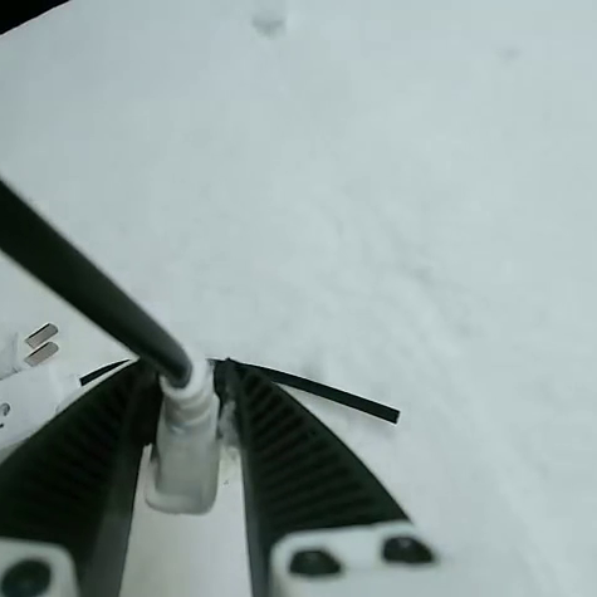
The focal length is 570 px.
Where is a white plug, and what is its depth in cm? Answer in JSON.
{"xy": [182, 463], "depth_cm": 12.0}
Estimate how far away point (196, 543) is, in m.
0.201
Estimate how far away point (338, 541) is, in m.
0.079
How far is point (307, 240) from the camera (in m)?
0.246
